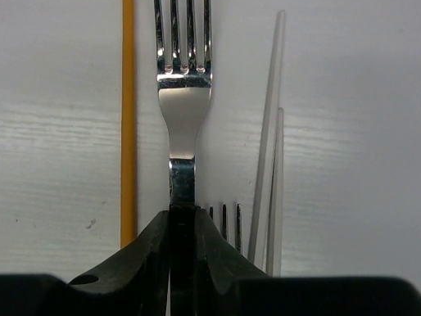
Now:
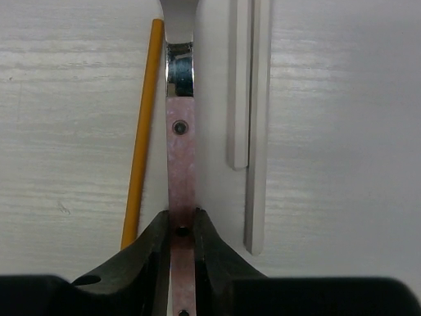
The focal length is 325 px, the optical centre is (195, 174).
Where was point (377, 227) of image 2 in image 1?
out of view
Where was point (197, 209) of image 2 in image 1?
on the gripper
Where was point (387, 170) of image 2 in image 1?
out of view
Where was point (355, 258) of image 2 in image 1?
out of view
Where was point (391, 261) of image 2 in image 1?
out of view
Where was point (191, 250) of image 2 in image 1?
on the gripper
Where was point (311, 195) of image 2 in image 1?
out of view
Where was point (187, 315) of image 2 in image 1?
on the gripper
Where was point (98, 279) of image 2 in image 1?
on the gripper
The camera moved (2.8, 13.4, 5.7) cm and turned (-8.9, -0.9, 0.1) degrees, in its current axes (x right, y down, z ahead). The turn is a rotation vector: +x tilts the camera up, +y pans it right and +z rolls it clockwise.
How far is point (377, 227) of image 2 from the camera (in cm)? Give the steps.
In image 1: out of view, so can't triangulate
Depth by eye: about 15.1 cm
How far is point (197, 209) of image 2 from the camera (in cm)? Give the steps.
In image 1: it moves with the camera, so can't triangulate
Depth by eye: about 14.3 cm
